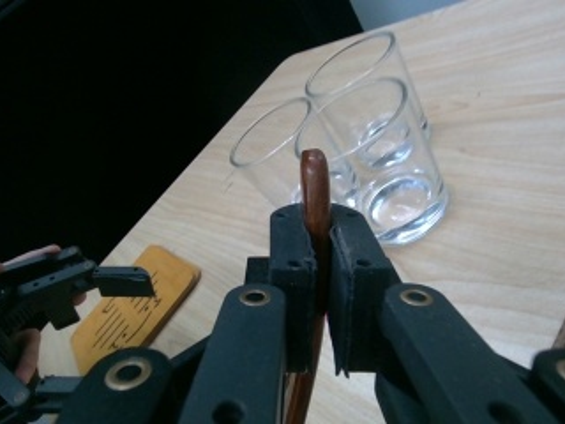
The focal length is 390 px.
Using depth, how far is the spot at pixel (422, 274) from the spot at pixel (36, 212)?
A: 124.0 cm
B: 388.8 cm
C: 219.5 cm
A

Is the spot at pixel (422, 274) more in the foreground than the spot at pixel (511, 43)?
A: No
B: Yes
B

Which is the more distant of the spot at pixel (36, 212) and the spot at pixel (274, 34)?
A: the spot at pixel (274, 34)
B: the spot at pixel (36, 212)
A

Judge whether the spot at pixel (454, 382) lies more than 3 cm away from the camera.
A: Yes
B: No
A

